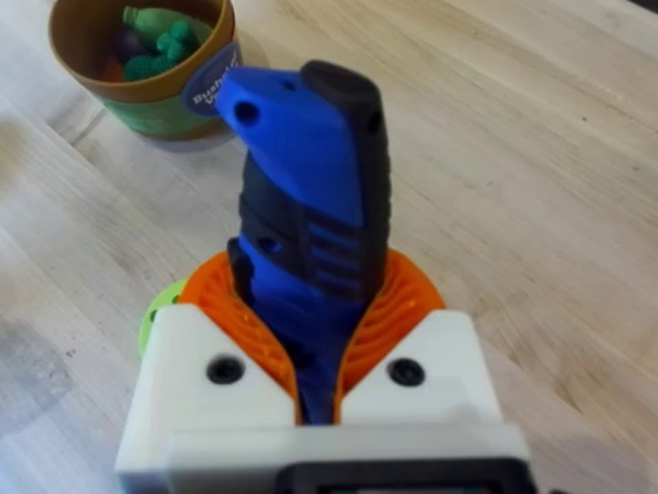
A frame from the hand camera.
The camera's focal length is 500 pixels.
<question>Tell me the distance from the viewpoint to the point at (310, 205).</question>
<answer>Somewhere near 126 mm.</answer>
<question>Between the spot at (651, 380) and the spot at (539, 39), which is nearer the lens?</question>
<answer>The closer one is the spot at (651, 380).</answer>
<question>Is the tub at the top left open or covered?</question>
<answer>It is open, with no lid on it.</answer>
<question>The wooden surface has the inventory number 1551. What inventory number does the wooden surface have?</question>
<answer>The wooden surface's inventory number is 1551.</answer>
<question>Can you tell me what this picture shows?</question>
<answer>A white and orange gripper is holding a blue and black object above a light wooden surface, with a tub of toy vegetables nearby.</answer>
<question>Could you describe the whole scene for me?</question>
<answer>A gripper with white and orange fingers reaches in from the bottom, clasping a blue and black plastic object. Behind it is a pale wood-grain surface with a brown and green tub of toy vegetables at the top left. Part of a bright green item peeks out from behind the gripper's left finger.</answer>
